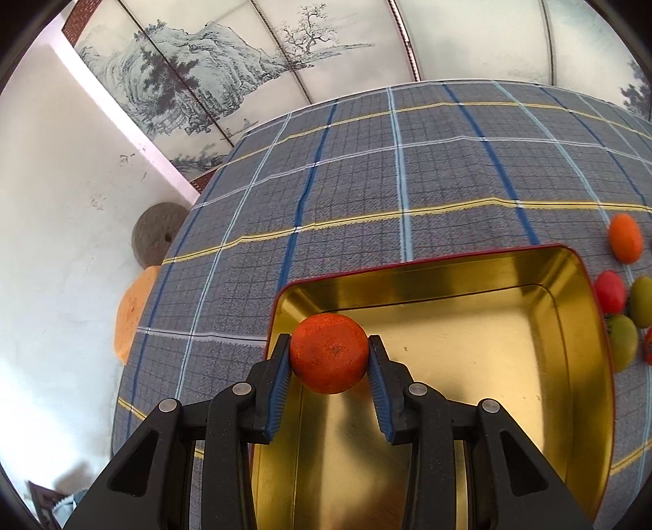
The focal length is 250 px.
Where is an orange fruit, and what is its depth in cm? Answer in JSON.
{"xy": [329, 346], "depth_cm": 9.8}
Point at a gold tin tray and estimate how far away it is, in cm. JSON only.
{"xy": [508, 326], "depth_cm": 12.3}
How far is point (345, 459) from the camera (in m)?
0.122
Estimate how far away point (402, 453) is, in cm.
11.3
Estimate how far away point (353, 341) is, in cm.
10.2
